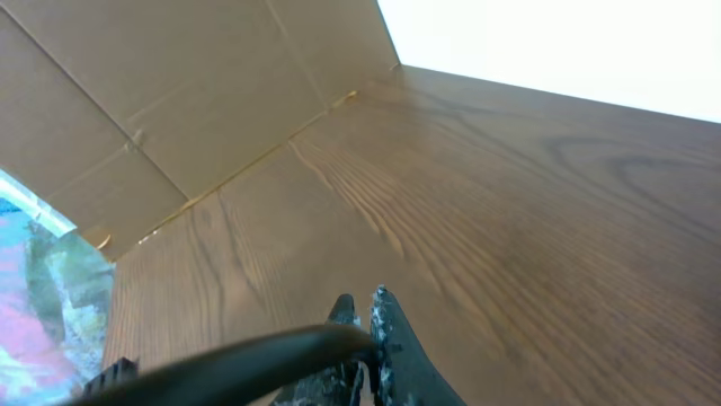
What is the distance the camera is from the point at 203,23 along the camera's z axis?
71.0cm

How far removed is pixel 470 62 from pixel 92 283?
928 millimetres

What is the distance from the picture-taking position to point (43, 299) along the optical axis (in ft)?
2.565

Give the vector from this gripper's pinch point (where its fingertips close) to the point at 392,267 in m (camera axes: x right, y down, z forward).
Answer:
(0.043, 0.046, 0.349)

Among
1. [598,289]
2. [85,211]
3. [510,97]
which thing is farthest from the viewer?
[85,211]

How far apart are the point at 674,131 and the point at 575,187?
129 millimetres

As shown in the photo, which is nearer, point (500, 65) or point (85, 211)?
point (500, 65)

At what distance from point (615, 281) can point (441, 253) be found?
169 millimetres

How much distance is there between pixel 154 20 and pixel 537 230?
0.737m

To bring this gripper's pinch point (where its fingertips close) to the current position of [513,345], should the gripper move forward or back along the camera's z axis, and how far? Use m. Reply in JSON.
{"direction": "forward", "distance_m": 0.224}

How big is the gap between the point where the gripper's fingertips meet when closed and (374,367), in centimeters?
3.2

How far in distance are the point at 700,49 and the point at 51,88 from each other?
0.941m

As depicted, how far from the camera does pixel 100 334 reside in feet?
2.808

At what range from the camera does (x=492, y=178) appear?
1.571ft

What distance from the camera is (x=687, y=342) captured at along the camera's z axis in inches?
10.54

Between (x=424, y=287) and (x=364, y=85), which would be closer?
(x=424, y=287)

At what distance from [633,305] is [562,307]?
0.052 meters

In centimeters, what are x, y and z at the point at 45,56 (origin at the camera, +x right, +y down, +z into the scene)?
(-54.1, -25.1, 62.9)

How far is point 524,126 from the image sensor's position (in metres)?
0.527

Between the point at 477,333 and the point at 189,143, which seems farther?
the point at 189,143

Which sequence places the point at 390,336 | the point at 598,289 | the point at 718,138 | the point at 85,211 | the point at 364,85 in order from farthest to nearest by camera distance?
the point at 364,85 → the point at 85,211 → the point at 718,138 → the point at 598,289 → the point at 390,336

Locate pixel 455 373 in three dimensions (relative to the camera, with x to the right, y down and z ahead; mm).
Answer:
(87, 153, 323)

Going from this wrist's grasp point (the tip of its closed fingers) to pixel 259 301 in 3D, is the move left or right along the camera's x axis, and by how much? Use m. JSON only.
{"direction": "left", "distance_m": 0.134}

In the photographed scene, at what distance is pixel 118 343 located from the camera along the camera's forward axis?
1.884ft

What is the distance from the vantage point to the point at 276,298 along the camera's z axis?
49.1 cm

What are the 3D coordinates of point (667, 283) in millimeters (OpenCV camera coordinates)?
(258, 68, 301)

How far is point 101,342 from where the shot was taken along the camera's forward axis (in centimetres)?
86.5
